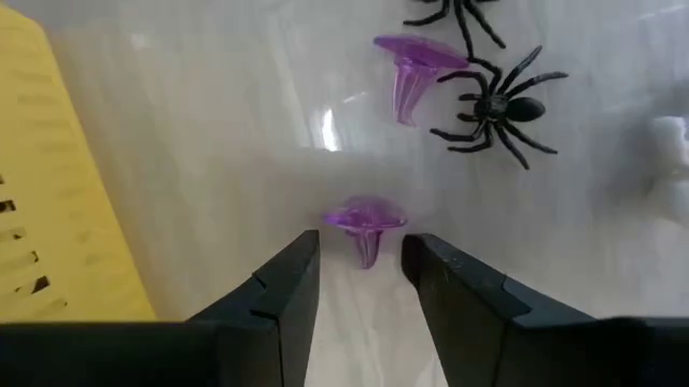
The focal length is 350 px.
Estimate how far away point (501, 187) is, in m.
0.095
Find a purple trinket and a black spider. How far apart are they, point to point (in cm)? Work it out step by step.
Purple trinket: at (365, 227), depth ≈ 10.2 cm
Black spider: at (497, 106), depth ≈ 9.0 cm
Difference in the image plane ≈ 4.6 cm
Depth difference = 10.2 - 9.0 = 1.2 cm
Distance = √(difference in the image plane² + depth difference²) = √(4.6² + 1.2²) = 4.8 cm
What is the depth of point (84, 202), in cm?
10.9
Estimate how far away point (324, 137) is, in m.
0.102
